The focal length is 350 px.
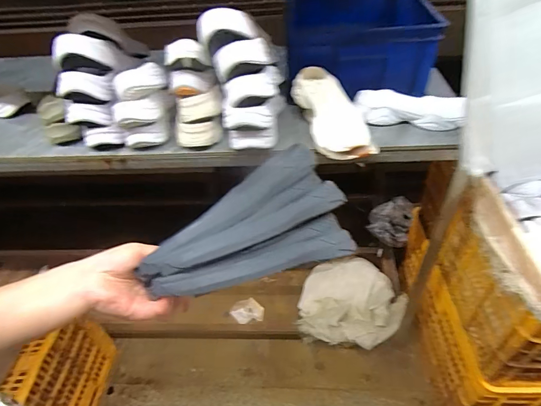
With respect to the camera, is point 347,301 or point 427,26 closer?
point 427,26

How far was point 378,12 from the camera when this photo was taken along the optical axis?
1012mm

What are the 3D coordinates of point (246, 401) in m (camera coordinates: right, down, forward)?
(-0.084, 0.706, 1.257)

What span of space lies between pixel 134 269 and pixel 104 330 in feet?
3.83

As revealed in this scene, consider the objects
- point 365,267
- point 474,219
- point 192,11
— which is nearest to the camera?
point 474,219

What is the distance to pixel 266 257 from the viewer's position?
392mm

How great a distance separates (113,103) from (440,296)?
1.11 meters

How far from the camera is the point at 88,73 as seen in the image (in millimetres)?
702

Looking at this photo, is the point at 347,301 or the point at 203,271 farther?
the point at 347,301

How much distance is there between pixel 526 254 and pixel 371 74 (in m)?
0.49

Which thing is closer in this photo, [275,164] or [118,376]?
[275,164]

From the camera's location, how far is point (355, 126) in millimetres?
800

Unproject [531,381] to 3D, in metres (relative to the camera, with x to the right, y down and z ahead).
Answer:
(0.637, 0.436, 0.864)

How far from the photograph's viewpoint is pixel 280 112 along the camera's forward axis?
88.8 cm

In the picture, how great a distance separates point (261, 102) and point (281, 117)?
0.22m

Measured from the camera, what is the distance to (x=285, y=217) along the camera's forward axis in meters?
0.42

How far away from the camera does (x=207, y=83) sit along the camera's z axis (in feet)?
2.54

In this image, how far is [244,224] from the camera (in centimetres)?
38.6

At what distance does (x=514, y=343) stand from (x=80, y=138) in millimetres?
1090

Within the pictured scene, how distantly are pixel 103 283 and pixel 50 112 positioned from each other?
616 millimetres

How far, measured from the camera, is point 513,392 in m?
0.89

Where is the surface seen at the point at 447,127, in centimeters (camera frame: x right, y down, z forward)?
(37.6, -16.1, 75.1)

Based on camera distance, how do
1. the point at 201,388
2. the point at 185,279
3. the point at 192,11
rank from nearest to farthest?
the point at 185,279 → the point at 201,388 → the point at 192,11
